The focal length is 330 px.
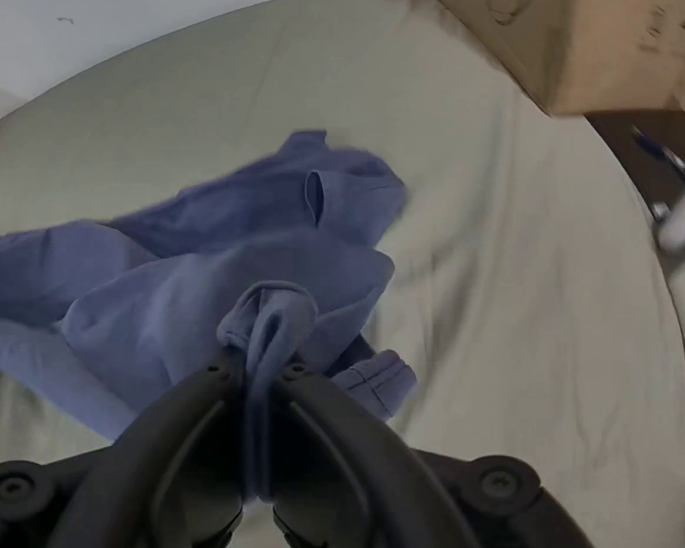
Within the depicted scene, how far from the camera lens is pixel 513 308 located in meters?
0.246

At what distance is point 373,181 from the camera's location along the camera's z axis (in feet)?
0.951

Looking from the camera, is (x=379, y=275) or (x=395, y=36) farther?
(x=395, y=36)

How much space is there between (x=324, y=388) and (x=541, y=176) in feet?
1.036

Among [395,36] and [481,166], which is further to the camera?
[395,36]

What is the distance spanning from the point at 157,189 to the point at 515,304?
1.253ft

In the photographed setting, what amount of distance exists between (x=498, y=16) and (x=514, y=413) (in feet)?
1.542

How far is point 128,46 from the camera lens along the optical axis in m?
0.624

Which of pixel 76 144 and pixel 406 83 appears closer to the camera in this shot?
pixel 406 83

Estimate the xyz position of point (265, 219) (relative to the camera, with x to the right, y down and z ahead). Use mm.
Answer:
(-66, -47, 281)

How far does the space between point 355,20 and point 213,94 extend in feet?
0.969

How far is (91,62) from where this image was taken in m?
0.620

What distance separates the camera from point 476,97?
35.4 centimetres

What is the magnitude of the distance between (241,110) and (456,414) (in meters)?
0.413

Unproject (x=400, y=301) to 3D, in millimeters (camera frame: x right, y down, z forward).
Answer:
(45, 21, 259)

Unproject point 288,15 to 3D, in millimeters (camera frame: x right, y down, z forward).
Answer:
(-79, -510, 526)

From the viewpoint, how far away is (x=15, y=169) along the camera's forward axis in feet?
1.410

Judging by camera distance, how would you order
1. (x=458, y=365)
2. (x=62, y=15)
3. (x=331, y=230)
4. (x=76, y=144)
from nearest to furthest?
(x=458, y=365) < (x=331, y=230) < (x=76, y=144) < (x=62, y=15)

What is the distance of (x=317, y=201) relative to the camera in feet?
0.901

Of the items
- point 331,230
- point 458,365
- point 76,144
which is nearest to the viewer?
point 458,365

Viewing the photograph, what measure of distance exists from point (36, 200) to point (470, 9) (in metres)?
0.788

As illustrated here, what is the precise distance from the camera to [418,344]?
243 mm

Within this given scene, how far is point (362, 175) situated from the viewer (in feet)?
0.974
